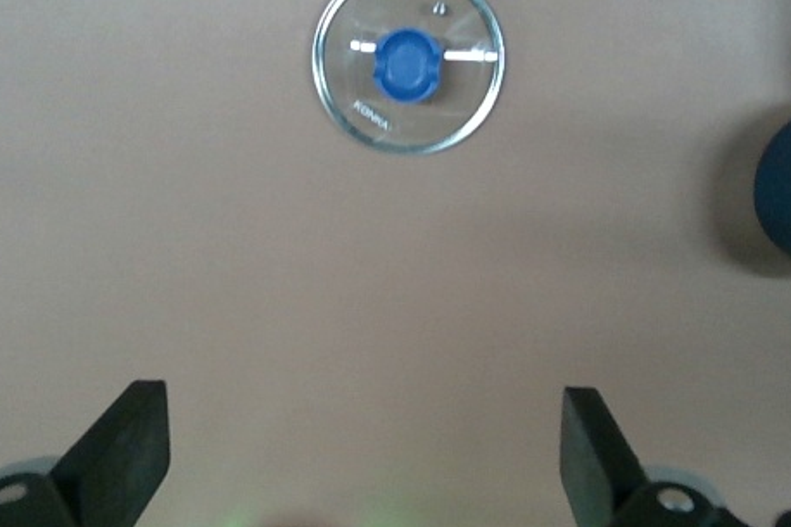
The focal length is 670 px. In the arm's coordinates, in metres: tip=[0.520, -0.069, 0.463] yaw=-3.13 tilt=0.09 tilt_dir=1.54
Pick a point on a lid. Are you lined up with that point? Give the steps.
Lid: at (410, 59)
Going straight down, the gripper lands at: (399, 149)
Gap right in the picture ≈ 0.012 m
Gap up in the picture ≈ 0.084 m
Picture right, in the arm's axes = (cos(yaw), sin(yaw)) = (cos(-3.13), sin(-3.13)) = (-1.000, -0.012)
Picture up, in the arm's axes = (-sin(yaw), cos(yaw)) = (0.012, -1.000)
Move = gap right · picture right + gap up · picture up = 0.012 · (-1.000, -0.012) + 0.084 · (0.012, -1.000) = (-0.011, -0.084) m
Target = tip + move = (0.520, -0.069) + (-0.011, -0.084) = (0.509, -0.153) m
Length of the move = √((-0.011)² + (-0.084)²) = 0.085 m
Lined up (within 0.02 m)? 0.085 ≥ 0.02, so no
